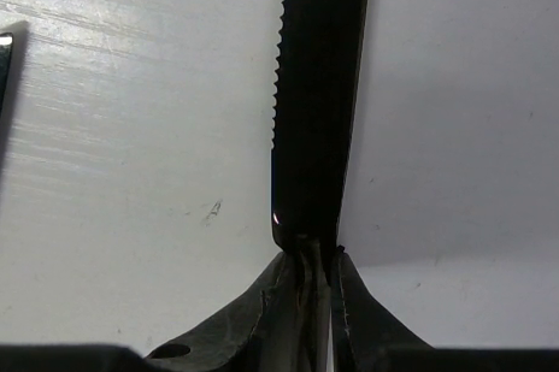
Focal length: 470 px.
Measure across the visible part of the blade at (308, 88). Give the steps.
Actual size ~ 1.8 cm
Endpoints: (278, 85), (354, 94)
Size in the image = sqrt((354 - 278)**2 + (94 - 85)**2) = 77 px
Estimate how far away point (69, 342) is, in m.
0.171
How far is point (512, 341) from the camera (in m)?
0.184
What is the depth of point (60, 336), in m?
0.163
